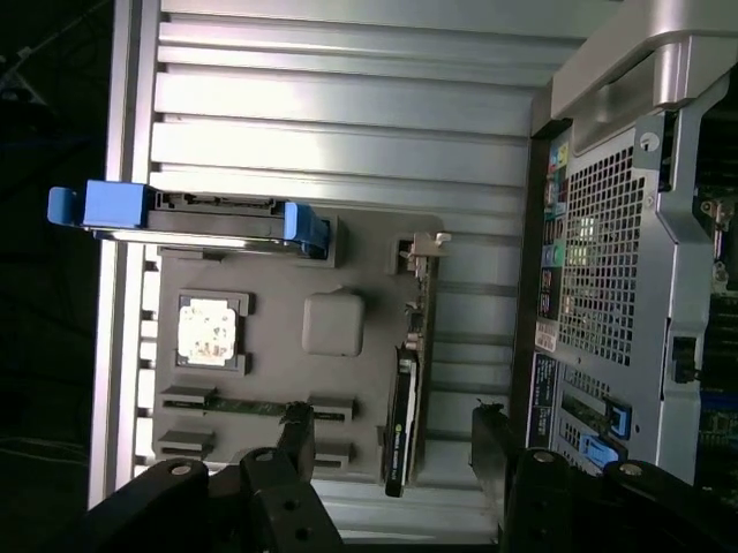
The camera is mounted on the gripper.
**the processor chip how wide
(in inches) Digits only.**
1.7

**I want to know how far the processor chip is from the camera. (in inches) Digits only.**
13.5

